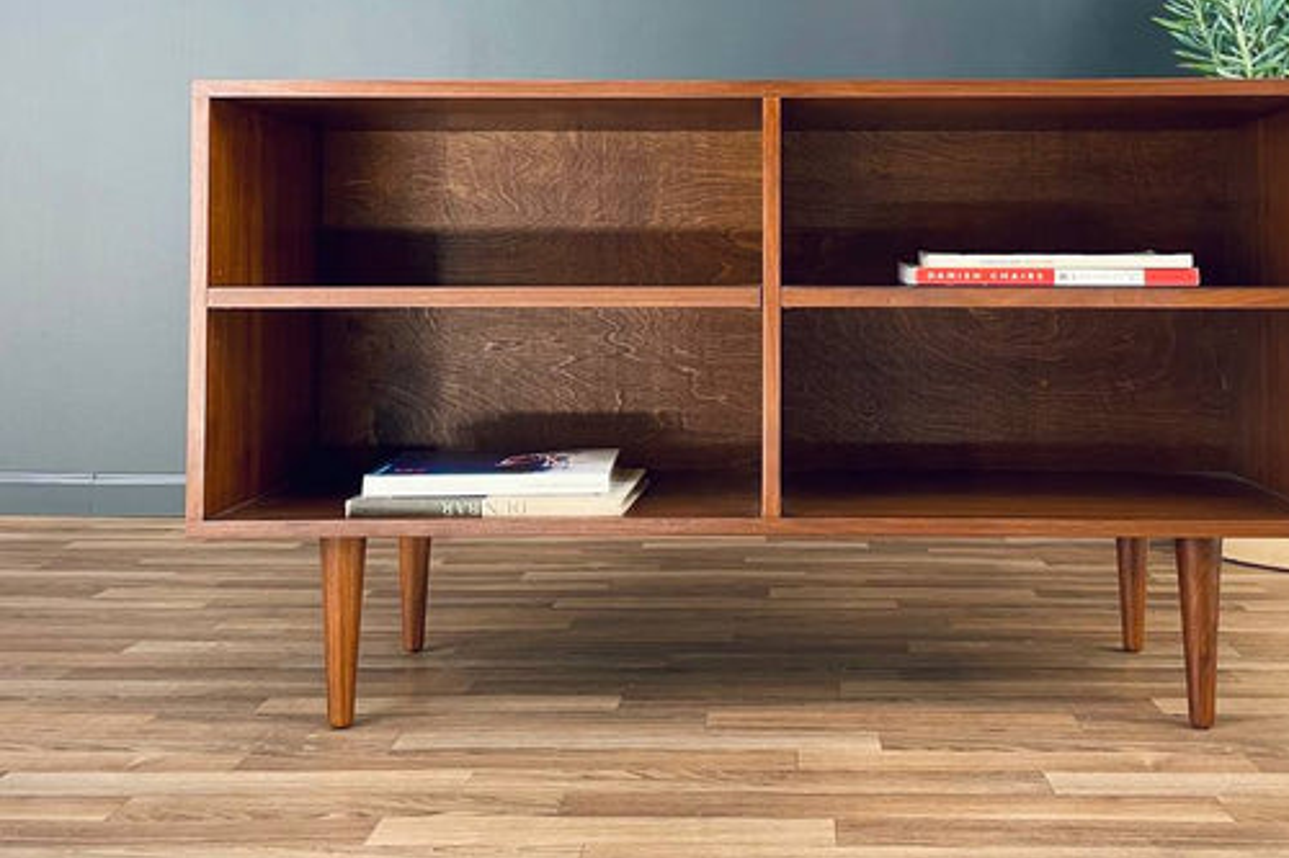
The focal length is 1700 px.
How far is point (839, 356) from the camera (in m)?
1.764
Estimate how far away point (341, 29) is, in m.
2.459
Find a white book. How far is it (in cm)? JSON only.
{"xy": [1055, 258], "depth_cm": 154.4}
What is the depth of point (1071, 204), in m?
1.753
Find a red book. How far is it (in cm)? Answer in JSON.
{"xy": [1047, 276], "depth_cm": 153.7}
